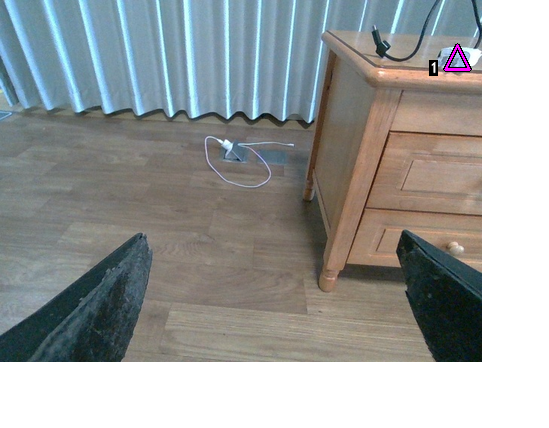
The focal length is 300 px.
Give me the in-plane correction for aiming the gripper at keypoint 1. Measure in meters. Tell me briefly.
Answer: Approximately 0.271 m right and 0.017 m up.
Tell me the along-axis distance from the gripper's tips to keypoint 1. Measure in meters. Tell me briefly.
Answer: 0.338 m along the approach axis.
